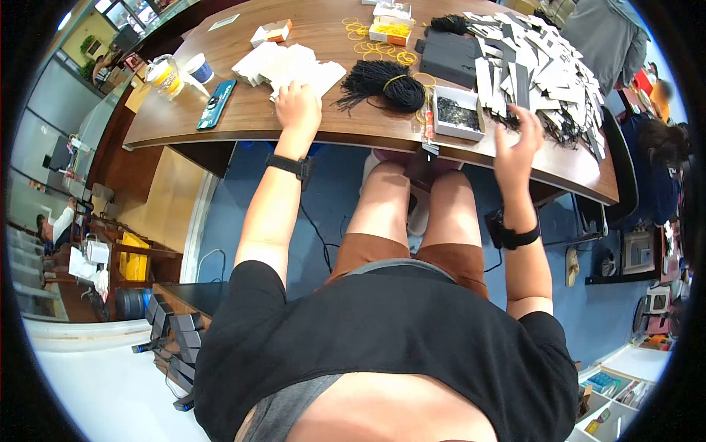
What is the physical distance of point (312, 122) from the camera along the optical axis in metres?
0.368

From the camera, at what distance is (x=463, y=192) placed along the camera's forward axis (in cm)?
49.8

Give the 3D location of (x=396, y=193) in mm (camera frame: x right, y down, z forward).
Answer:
(101, -47, 516)

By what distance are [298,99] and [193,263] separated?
1.293m

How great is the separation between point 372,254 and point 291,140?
292mm

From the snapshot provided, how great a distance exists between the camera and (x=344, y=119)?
413 mm

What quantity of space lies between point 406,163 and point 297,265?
82.5cm

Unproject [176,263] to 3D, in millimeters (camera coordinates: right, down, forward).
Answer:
(-1159, 329, 1143)

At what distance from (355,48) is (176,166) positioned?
1582mm

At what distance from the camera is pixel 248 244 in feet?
1.046

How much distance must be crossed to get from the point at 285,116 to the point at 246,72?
25.6 centimetres

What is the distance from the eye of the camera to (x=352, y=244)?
0.519 m

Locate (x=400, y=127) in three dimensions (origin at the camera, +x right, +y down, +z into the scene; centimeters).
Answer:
(9.0, -16.1, 39.8)

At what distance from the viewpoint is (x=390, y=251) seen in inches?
19.56

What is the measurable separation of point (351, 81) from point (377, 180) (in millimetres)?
236

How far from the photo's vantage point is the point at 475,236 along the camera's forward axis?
479mm

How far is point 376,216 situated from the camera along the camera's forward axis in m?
0.509

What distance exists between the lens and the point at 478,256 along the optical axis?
467mm
